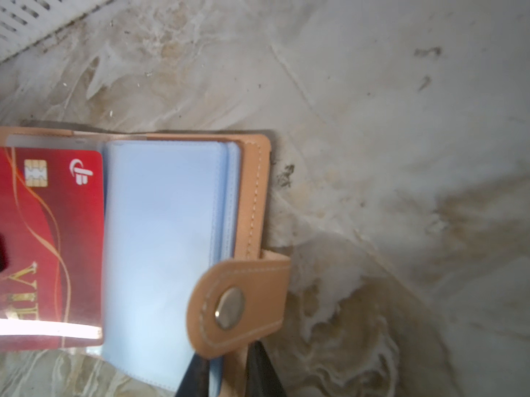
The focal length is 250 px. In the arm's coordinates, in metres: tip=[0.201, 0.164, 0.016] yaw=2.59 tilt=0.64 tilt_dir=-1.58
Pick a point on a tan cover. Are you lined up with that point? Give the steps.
Tan cover: at (256, 188)
Spot straight below the gripper: (233, 354)
Gap right in the image ≈ 0.011 m
Gap up in the image ≈ 0.061 m
Image right, in the arm's axes = (cos(yaw), sin(yaw)) = (cos(2.59), sin(2.59)) = (-0.852, 0.524)
Image up, in the arm's axes = (-sin(yaw), cos(yaw)) = (-0.524, -0.852)
Move = gap right · image right + gap up · image up = 0.011 · (-0.852, 0.524) + 0.061 · (-0.524, -0.852) = (-0.041, -0.046) m
New position = tip + move = (0.201, 0.164) + (-0.041, -0.046) = (0.160, 0.118) m
Distance to move = √((-0.041)² + (-0.046)²) = 0.062 m
Lined up (within 0.02 m)? 0.062 ≥ 0.02, so no
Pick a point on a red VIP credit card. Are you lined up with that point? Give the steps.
Red VIP credit card: at (37, 227)
Spot straight below the gripper: (233, 354)
Gap right in the image ≈ -0.087 m
Gap up in the image ≈ 0.046 m
Image right, in the arm's axes = (cos(yaw), sin(yaw)) = (cos(2.59), sin(2.59)) = (-0.852, 0.524)
Image up, in the arm's axes = (-sin(yaw), cos(yaw)) = (-0.524, -0.852)
Move = gap right · image right + gap up · image up = -0.087 · (-0.852, 0.524) + 0.046 · (-0.524, -0.852) = (0.050, -0.085) m
New position = tip + move = (0.201, 0.164) + (0.050, -0.085) = (0.251, 0.079) m
Distance to move = √(0.050² + (-0.085)²) = 0.099 m
Lined up (within 0.02 m)? 0.099 ≥ 0.02, so no
